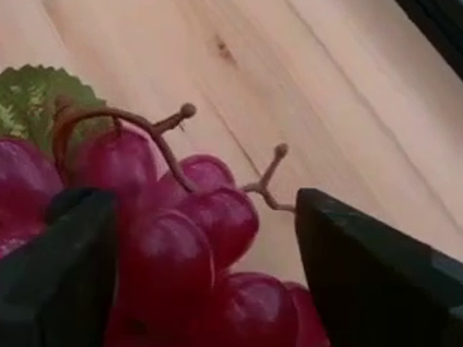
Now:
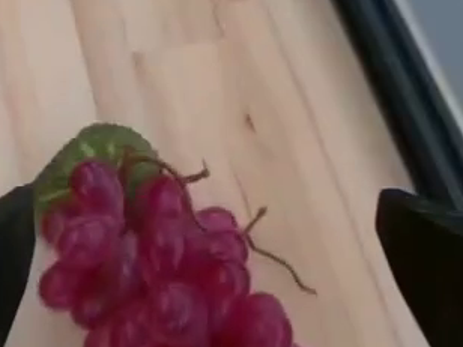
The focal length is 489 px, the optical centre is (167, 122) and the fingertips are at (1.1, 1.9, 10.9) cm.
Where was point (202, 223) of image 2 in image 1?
[186, 179]
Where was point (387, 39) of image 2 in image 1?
out of view
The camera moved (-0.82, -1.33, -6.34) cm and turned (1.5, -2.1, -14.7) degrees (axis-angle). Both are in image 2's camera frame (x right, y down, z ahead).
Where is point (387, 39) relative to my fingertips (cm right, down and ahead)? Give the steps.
In image 1: out of view, so can't triangulate
Depth by eye ≈ 23.5 cm
Right of the camera = (x - centre x) * depth / focal length = (387 - 167) * 23.5 / 489 = 10.6 cm
Down from the camera = (y - centre y) * depth / focal length = (39 - 122) * 23.5 / 489 = -4.0 cm
Offset = (right, down, depth) - fingertips = (10.6, -4.0, 23.5) - (1.1, 1.9, 10.9) = (9.5, -5.9, 12.6) cm
Between the fingers? no
